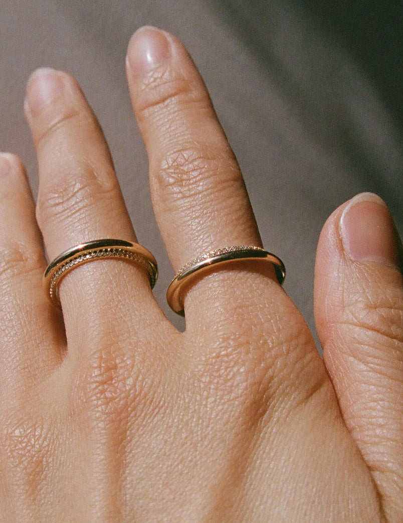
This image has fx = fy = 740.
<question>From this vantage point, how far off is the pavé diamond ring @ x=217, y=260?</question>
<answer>13.3 centimeters.</answer>
